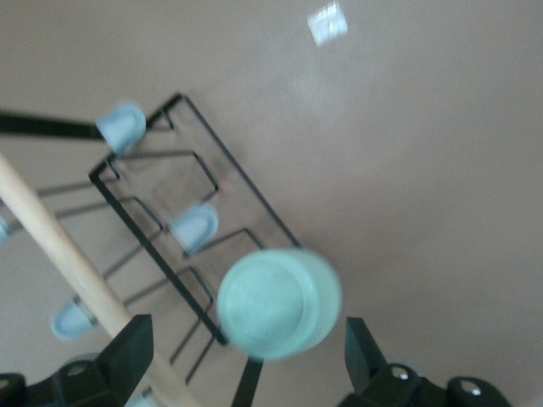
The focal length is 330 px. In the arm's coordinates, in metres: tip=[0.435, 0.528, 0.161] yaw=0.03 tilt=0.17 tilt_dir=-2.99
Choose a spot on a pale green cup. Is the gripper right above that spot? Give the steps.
Pale green cup: pixel (278, 300)
Where the gripper would land: (271, 283)
Offset right in the picture ≈ 0.006 m
Offset up in the picture ≈ -0.011 m
Picture right, in the arm's axes = (cos(yaw), sin(yaw)) = (cos(0.03), sin(0.03)) = (1.000, 0.030)
Picture up, in the arm's axes = (-sin(yaw), cos(yaw)) = (-0.030, 1.000)
Move = offset right × picture right + offset up × picture up = 0.006 × (1.000, 0.030) + (-0.011) × (-0.030, 1.000) = (0.006, -0.011) m
Target = tip + move = (0.435, 0.528) + (0.006, -0.011) = (0.441, 0.517) m
Length of the move = √(0.006² + (-0.011)²) = 0.013 m
Lined up (within 0.02 m)? 0.013 < 0.02, so yes
